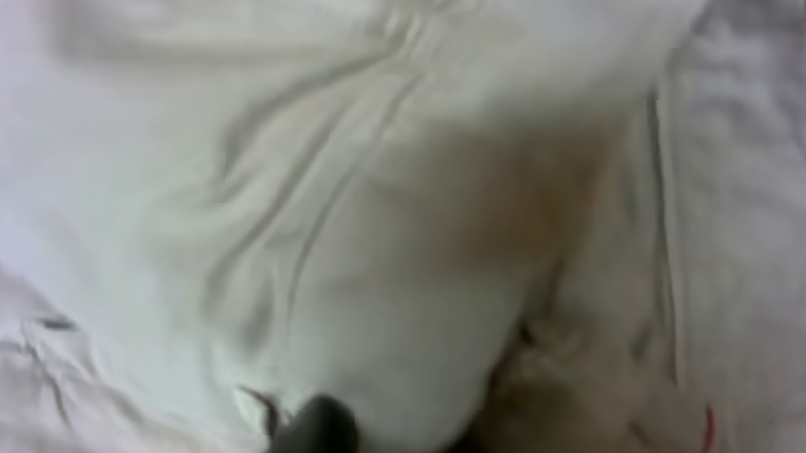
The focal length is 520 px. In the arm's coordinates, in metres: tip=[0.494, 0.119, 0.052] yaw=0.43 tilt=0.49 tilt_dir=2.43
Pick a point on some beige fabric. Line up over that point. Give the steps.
Beige fabric: pixel (268, 187)
Where the gripper would land: (420, 355)
Error right in the picture ≈ -0.050 m
Error up in the picture ≈ 0.050 m
Picture right, in the arm's axes = (cos(yaw), sin(yaw)) = (cos(0.43), sin(0.43)) = (0.909, 0.417)
Picture up, in the arm's axes = (-sin(yaw), cos(yaw)) = (-0.417, 0.909)
Move = error right * picture right + error up * picture up = -0.050 * (0.909, 0.417) + 0.050 * (-0.417, 0.909) = (-0.066, 0.025) m
Target = tip + move = (0.494, 0.119) + (-0.066, 0.025) = (0.428, 0.144) m
Length of the move = sqrt((-0.066)^2 + 0.025^2) = 0.071 m
Lined up before the move (within 0.02 m)? 0.071 >= 0.02, so no
